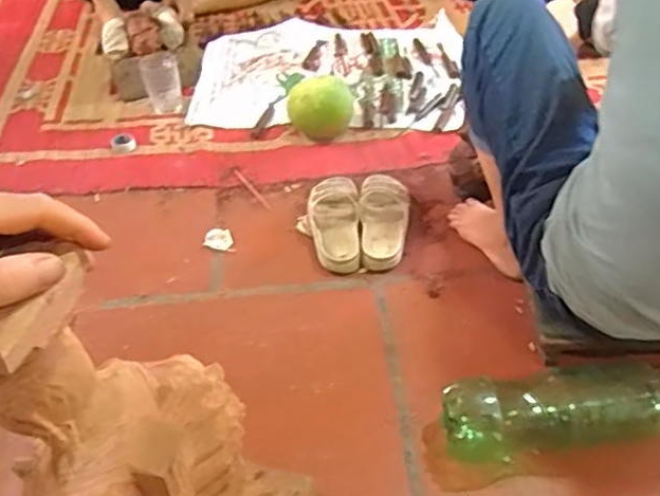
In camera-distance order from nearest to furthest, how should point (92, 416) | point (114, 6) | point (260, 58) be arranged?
point (92, 416), point (260, 58), point (114, 6)

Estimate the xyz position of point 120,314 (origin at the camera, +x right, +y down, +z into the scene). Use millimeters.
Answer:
(-326, 104, 1053)

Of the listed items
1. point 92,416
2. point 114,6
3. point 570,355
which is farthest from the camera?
point 114,6

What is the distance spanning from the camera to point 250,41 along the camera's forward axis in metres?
1.71

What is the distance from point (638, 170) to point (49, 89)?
4.617 feet

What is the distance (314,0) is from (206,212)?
100.5cm

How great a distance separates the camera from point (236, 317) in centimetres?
104.1

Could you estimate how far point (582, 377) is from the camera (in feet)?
2.73

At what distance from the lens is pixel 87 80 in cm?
163.1

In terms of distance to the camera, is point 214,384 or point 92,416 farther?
point 214,384

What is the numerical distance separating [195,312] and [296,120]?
50.2 centimetres

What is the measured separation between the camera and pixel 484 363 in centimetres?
95.2

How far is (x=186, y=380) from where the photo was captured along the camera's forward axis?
612 millimetres

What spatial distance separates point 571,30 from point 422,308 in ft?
3.23

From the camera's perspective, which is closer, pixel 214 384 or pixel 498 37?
pixel 214 384

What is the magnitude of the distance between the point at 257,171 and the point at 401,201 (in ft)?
1.01

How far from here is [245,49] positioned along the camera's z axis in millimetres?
1695

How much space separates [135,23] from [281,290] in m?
0.97

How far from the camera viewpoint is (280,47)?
1736mm

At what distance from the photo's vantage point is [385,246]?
1111mm

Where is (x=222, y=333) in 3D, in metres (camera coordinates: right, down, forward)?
(-0.161, 0.129, 1.012)

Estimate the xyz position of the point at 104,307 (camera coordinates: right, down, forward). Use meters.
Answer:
(-0.353, 0.093, 1.062)

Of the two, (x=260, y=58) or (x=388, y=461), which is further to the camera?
(x=260, y=58)
